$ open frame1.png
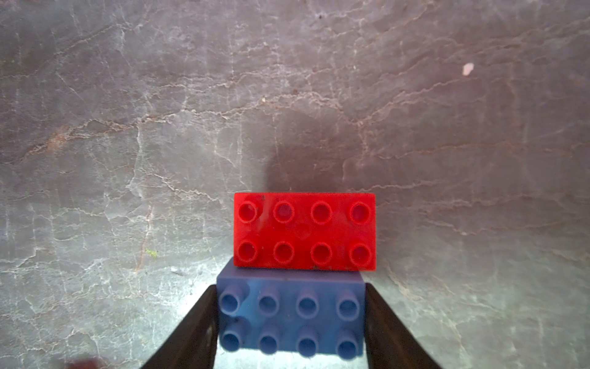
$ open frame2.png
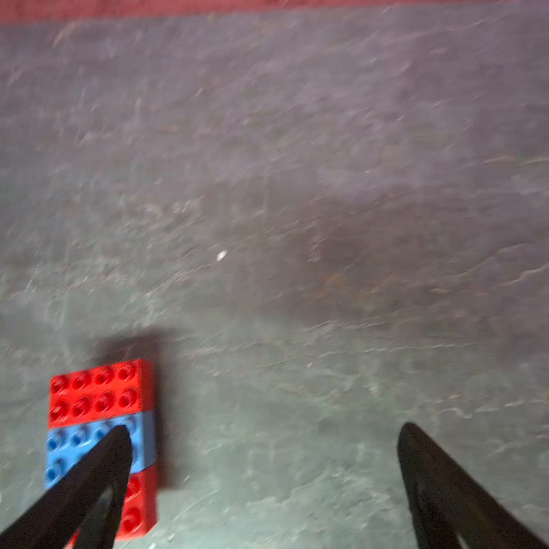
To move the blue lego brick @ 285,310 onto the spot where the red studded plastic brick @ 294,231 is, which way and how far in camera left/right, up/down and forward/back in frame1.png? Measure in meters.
right: 0.003, then up: 0.029, then forward: 0.005

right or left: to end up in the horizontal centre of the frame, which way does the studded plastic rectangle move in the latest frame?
right

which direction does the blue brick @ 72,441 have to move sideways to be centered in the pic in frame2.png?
right

